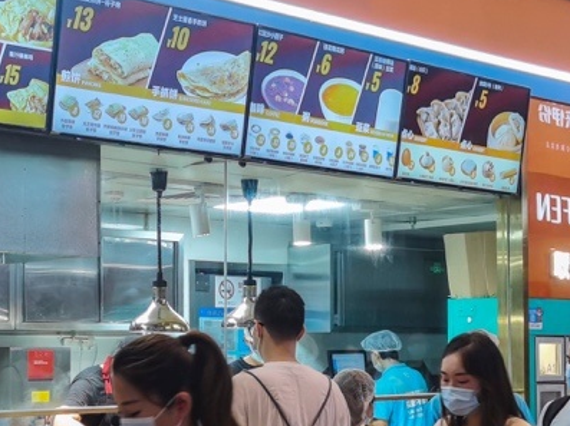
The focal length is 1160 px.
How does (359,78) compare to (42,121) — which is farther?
(359,78)

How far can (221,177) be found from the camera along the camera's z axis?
615 centimetres

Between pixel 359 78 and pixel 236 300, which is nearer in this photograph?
pixel 359 78

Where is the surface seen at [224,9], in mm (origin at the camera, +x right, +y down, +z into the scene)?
(-272, -923, 5309)

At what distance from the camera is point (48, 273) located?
6779mm

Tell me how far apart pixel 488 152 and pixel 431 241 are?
98cm

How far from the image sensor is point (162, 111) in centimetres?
499

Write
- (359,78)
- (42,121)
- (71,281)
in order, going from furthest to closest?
1. (71,281)
2. (359,78)
3. (42,121)

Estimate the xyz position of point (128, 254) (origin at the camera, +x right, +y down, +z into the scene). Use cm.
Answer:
(-93, 25, 691)

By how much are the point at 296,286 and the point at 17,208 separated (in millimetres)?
2759

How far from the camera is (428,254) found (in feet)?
23.5

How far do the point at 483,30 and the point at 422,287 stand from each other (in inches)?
69.5

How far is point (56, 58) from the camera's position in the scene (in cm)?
465

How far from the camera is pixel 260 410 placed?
13.0 feet

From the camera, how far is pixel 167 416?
2.42 meters

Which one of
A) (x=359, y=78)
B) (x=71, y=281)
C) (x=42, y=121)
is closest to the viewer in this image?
(x=42, y=121)

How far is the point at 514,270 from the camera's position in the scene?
6579mm

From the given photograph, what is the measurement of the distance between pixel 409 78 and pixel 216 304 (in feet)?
6.49

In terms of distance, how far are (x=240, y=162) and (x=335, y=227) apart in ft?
6.58

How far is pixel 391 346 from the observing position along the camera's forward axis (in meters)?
7.28

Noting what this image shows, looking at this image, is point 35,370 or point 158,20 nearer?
point 158,20

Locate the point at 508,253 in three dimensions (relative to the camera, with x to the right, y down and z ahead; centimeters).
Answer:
(129, 23, 663)

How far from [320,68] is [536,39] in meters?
1.76
